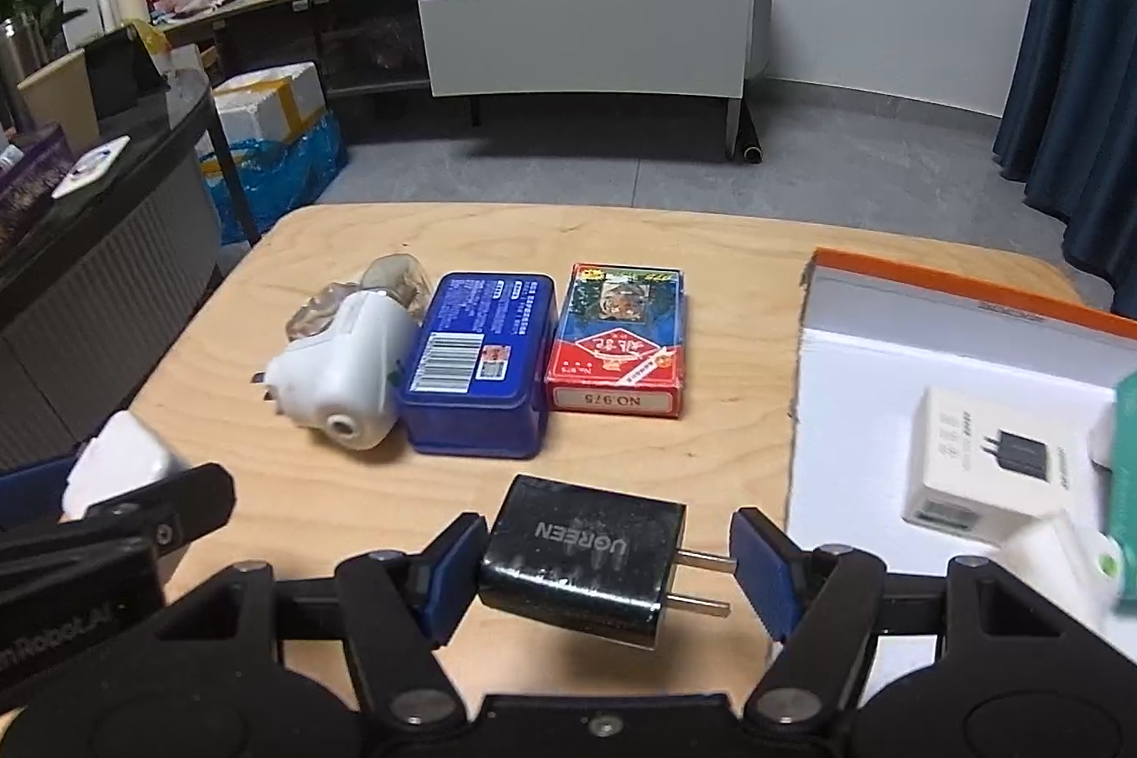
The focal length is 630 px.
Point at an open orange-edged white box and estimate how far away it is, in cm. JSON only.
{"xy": [853, 457], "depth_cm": 24.9}
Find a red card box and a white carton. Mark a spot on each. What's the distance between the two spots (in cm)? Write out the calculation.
Red card box: at (619, 339), depth ≈ 27.8 cm
White carton: at (988, 467), depth ≈ 21.0 cm
Gap across the image ≈ 15.1 cm
Depth gap = 27.8 - 21.0 = 6.8 cm
Distance = √(gap across the image² + depth gap²) = √(15.1² + 6.8²) = 16.6 cm
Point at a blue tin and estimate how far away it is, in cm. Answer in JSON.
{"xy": [477, 364], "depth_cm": 25.1}
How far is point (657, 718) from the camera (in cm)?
5.6
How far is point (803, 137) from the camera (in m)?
1.316
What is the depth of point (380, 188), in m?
1.184
